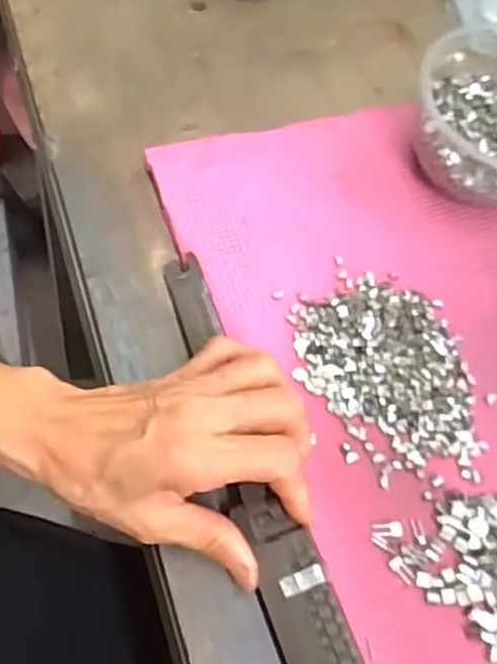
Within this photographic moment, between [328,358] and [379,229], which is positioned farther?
[379,229]

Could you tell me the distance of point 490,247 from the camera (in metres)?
0.425

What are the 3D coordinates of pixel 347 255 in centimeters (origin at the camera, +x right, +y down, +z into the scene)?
(5.7, -4.7, 40.0)

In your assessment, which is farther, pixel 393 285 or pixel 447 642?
pixel 393 285

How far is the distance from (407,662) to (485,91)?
33.4 centimetres

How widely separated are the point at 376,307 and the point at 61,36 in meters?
0.293

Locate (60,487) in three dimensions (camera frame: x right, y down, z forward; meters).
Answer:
(-0.087, 0.071, 0.292)

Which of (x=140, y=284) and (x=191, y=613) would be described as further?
(x=140, y=284)

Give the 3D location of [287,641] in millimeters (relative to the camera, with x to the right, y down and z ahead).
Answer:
(16, 139, 307)

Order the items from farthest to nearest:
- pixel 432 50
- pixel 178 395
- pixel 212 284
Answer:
pixel 432 50
pixel 212 284
pixel 178 395

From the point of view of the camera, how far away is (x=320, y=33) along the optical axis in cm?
48.9

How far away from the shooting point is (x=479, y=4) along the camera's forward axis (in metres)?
0.526

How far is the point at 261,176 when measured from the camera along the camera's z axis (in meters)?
0.408

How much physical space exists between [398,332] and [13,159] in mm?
1021

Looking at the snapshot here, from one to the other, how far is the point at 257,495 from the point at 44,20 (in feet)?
1.190

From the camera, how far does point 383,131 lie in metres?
0.440

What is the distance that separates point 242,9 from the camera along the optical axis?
0.486 metres

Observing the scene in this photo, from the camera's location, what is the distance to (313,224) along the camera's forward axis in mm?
402

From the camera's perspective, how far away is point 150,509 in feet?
0.973

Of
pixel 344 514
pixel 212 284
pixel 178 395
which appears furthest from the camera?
pixel 212 284

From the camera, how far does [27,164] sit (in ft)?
3.897

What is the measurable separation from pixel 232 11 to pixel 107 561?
0.448 m

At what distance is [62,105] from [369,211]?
21.4 centimetres
